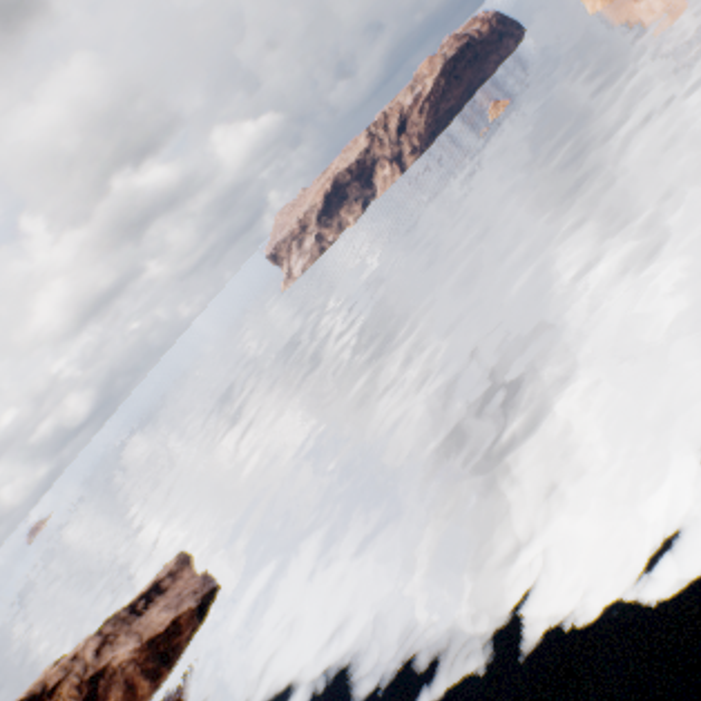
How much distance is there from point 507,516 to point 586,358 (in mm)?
13621

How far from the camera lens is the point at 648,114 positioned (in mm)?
75277

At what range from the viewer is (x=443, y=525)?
174ft

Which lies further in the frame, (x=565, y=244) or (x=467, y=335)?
(x=467, y=335)

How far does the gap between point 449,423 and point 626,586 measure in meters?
29.3

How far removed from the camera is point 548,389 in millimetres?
53689

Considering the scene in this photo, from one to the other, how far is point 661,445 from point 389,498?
28399mm

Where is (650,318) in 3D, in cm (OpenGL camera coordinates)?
(2129, 234, -4889)

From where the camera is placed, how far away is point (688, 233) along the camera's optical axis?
5223cm

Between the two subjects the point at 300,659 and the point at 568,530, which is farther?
the point at 300,659

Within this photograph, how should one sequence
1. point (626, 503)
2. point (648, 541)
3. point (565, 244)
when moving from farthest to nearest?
point (565, 244) > point (626, 503) > point (648, 541)

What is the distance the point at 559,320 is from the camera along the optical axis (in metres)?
59.8

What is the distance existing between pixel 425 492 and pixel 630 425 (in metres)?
20.2

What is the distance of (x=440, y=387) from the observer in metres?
70.6

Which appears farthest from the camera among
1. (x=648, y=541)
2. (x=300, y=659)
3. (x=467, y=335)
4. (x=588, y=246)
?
(x=467, y=335)

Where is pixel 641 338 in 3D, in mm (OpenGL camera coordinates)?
(20303, 915, -48153)

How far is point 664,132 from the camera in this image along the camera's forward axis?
68.6m

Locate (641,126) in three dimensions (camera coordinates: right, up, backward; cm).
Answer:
(3195, 2451, -7461)

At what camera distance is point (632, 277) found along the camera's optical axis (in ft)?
179

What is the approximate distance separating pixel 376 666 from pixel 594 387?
77.7 ft

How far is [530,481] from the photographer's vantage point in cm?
4772

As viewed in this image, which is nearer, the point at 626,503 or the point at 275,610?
the point at 626,503

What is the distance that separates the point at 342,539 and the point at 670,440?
112 feet
